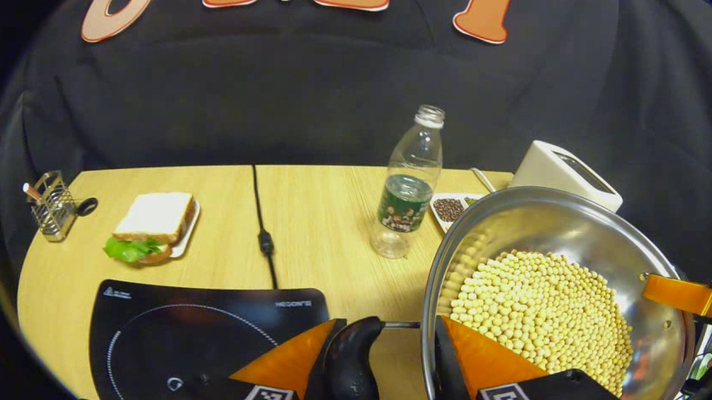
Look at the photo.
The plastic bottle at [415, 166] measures 5.5 cm across.
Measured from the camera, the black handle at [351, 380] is 8.2 cm away.
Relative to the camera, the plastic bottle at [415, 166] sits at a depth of 28.1 cm.
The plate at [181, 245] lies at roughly 28.2 cm from the camera.
